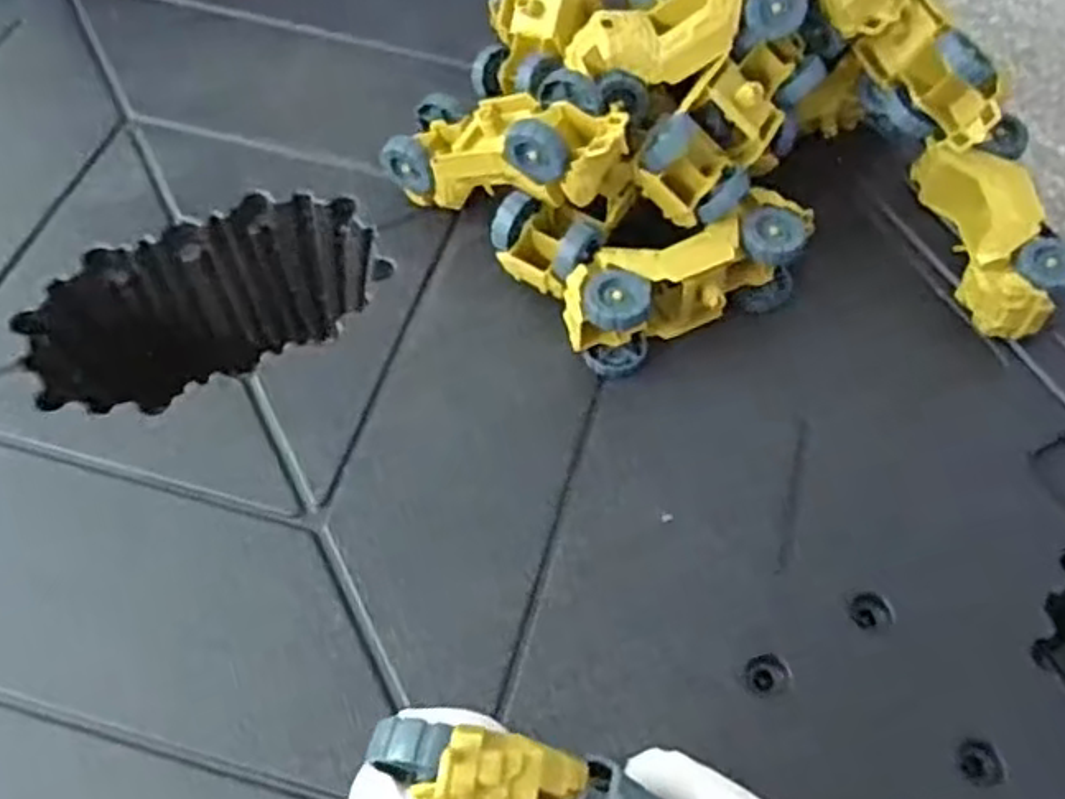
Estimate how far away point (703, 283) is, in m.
0.571
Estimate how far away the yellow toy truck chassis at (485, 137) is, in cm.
60.7
